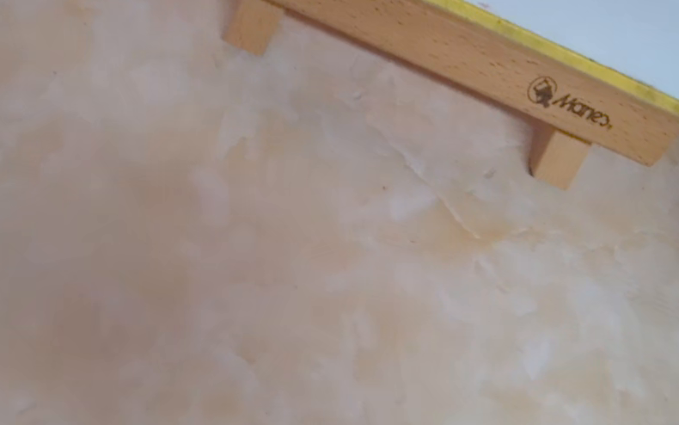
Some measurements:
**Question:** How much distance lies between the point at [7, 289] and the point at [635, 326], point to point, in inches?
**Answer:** 10.5 inches

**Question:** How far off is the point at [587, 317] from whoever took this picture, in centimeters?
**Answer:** 27.2 centimeters

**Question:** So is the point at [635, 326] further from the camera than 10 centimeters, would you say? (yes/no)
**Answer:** yes

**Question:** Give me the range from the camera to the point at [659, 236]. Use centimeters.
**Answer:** 30.6 centimeters

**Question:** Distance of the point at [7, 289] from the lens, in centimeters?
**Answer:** 19.4 centimeters

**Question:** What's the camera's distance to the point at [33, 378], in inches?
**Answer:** 7.3 inches

